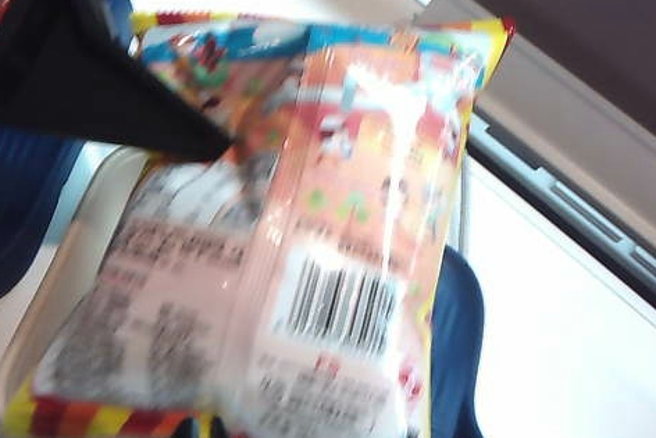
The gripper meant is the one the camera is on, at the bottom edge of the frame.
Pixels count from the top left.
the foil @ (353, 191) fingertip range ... 4.2 inches
